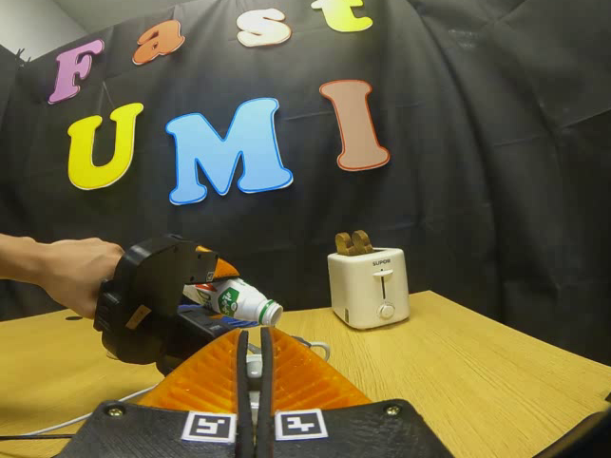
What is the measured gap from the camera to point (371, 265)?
0.546 m

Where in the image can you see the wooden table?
(490,382)

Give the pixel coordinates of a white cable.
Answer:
(77, 420)

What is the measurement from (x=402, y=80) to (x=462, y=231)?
1.802ft

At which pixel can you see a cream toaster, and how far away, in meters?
[367, 287], 0.546 meters

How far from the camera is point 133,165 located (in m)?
0.780

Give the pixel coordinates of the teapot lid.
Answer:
(255, 368)

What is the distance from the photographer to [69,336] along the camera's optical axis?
52.1 centimetres

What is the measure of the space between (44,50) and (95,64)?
0.929 m

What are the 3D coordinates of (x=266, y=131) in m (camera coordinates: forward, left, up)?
(0.808, 0.104, 0.311)

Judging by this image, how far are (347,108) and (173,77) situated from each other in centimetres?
59.7

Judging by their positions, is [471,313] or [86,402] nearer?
[86,402]

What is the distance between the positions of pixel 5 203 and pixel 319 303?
1.150 meters

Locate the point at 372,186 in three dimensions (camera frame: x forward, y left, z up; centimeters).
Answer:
(82.1, -18.8, 12.8)

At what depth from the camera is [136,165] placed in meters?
0.781

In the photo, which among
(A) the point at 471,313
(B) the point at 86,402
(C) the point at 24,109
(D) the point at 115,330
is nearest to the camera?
(D) the point at 115,330

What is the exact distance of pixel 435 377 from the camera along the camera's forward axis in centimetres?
31.4

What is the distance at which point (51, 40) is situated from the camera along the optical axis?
108.0 centimetres

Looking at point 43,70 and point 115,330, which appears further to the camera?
point 43,70

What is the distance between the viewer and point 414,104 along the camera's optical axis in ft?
2.672

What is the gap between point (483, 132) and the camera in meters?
0.739

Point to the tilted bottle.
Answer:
[238, 298]
